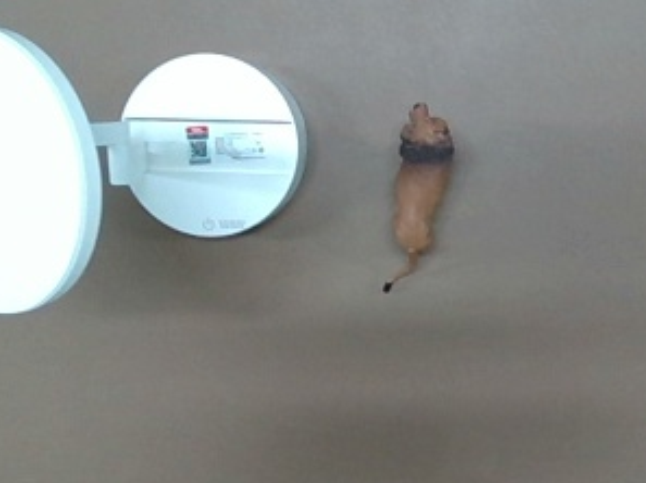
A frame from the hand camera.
How far back from the lens is the spot at pixel (505, 240) (meters)? Number only.
=> 0.563
Has the spot at pixel (601, 455) got more than 1.2 m of space between it and the camera? Reply YES or NO.
=> NO
Checking: how far is the spot at pixel (601, 455) from the spot at pixel (281, 207) (meters)? Number only.
=> 0.282
Give me the range from the camera to the spot at pixel (579, 105). Use meters. Number only.
=> 0.544
How far into the scene is the spot at pixel (281, 207), counting from the camera (meters)? Number only.
=> 0.573
how far away is the spot at pixel (614, 144) from the spot at pixel (505, 240)
Use meters. Number only.
=> 0.096
What is the distance between the camera and the spot at pixel (301, 238) (meters)? Number only.
=> 0.584
